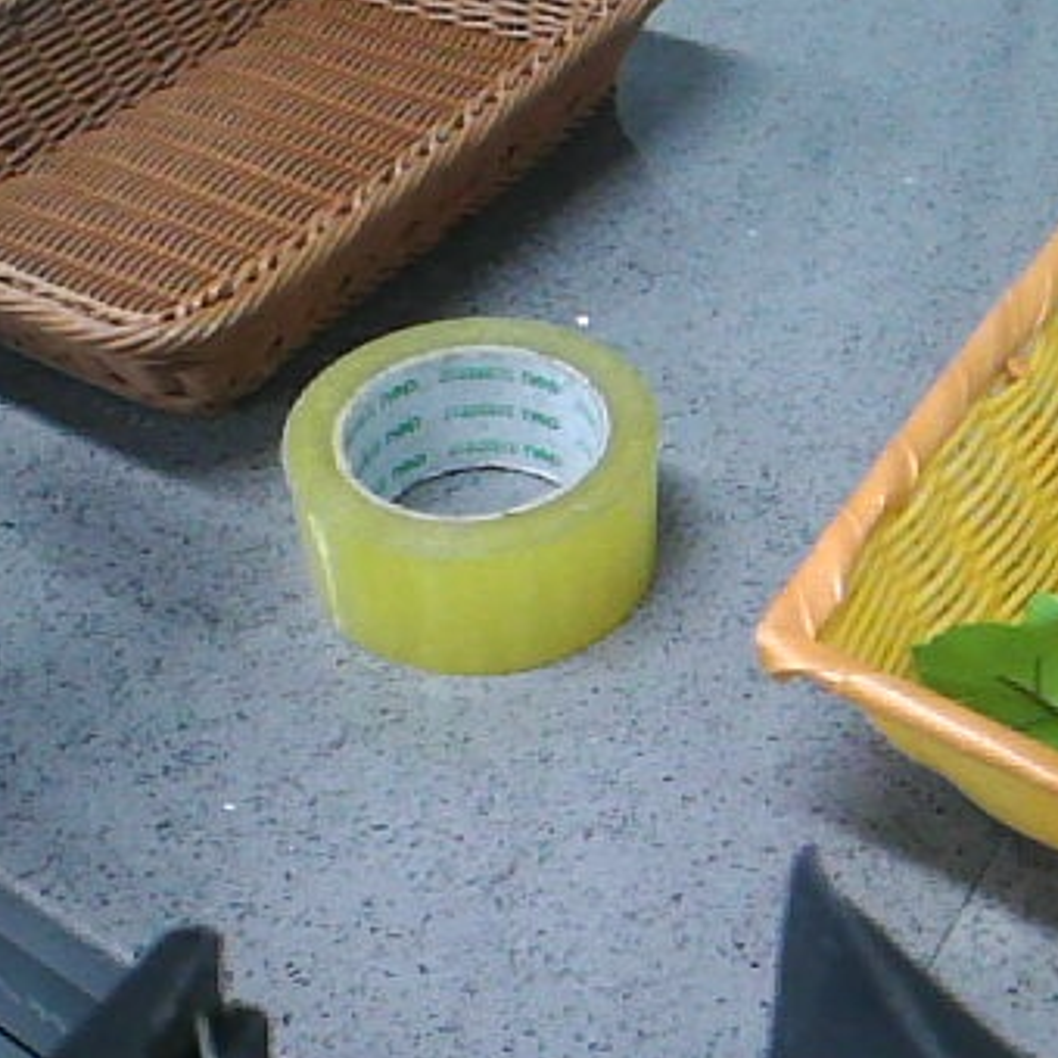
Input: To reach the tape, which way would the green leaf need to slide across the image, right or left?
Output: left
Input: width of the tape less than 40 millimetres? Reply YES or NO.
Output: NO
